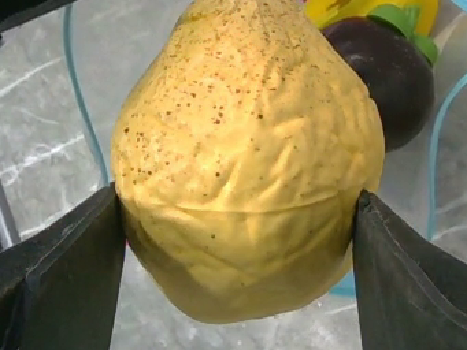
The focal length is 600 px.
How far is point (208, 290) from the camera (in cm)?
13.3
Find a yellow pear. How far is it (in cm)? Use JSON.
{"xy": [245, 141], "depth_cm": 12.3}
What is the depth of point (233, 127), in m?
0.12
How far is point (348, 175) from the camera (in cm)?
13.4
